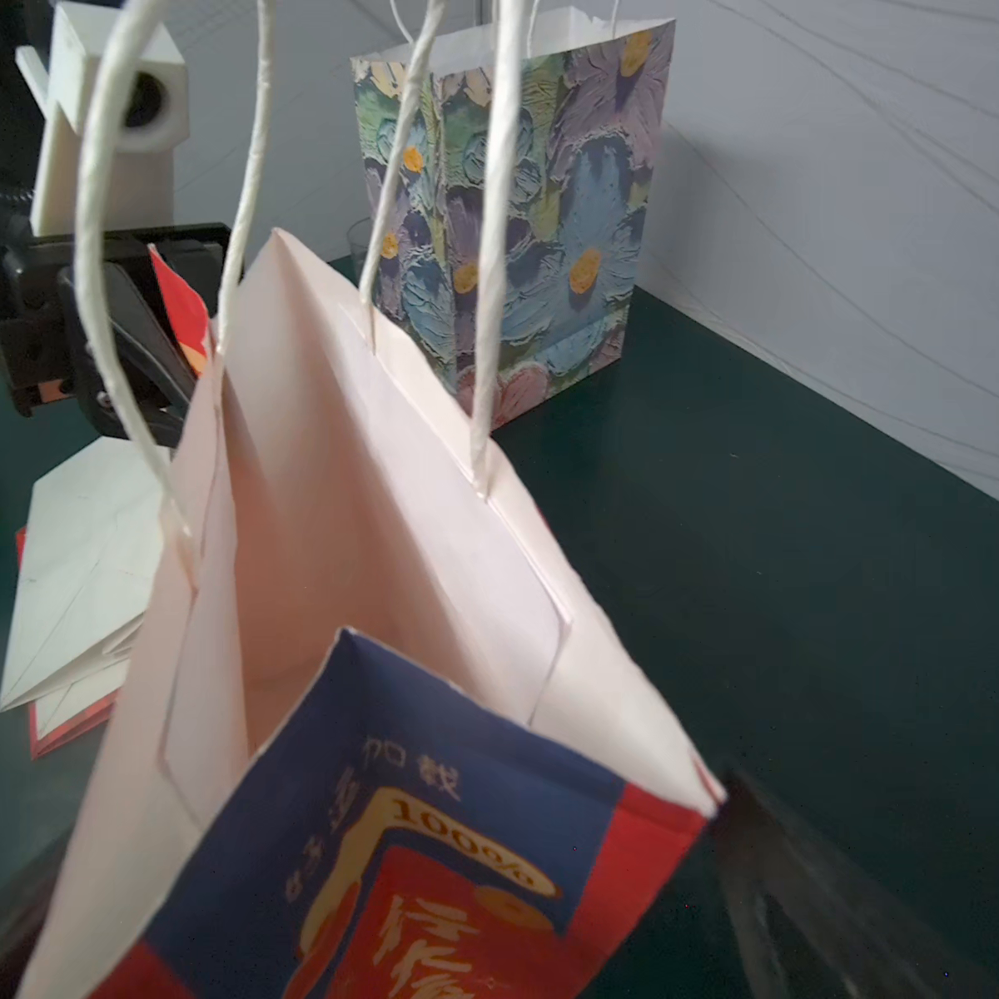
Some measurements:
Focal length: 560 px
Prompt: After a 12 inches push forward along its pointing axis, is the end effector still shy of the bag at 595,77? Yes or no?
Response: Yes

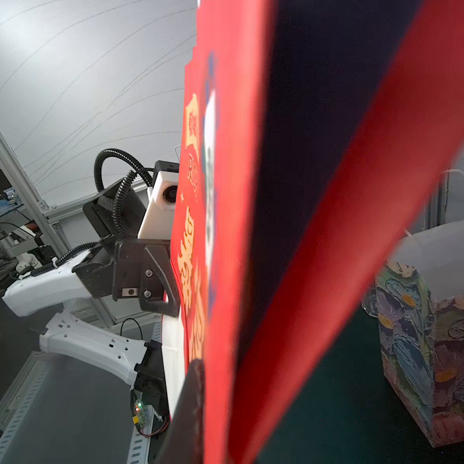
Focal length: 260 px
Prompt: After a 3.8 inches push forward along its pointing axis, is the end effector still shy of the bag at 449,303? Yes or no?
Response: Yes

